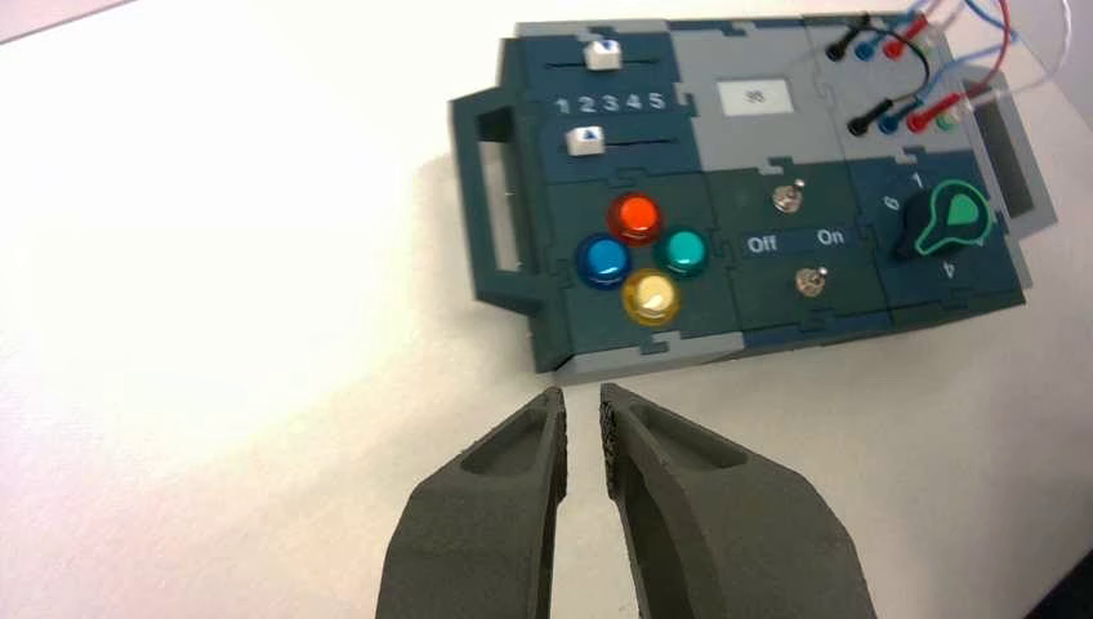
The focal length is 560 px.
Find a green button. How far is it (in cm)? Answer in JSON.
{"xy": [683, 252], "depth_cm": 31.5}
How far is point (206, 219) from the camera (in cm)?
36.7
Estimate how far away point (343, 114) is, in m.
0.397
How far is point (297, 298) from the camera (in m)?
0.366
